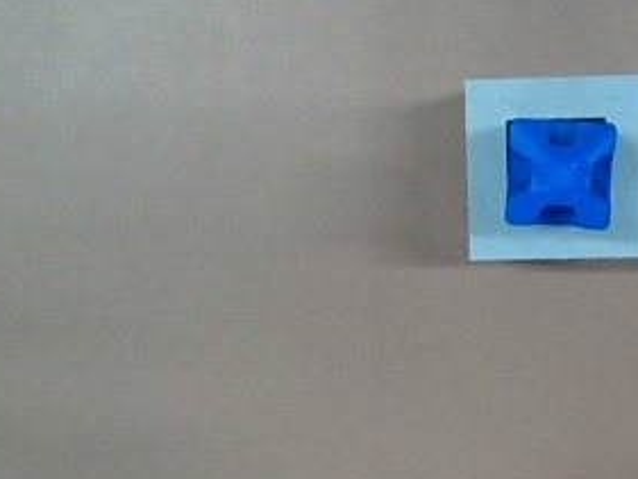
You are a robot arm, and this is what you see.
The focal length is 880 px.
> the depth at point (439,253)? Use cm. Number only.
52.7
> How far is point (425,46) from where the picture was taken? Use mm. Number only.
515
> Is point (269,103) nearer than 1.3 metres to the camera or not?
Yes.
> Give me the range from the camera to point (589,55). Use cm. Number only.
49.3
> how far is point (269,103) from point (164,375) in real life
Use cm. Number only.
18.5
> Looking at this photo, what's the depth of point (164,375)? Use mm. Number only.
579
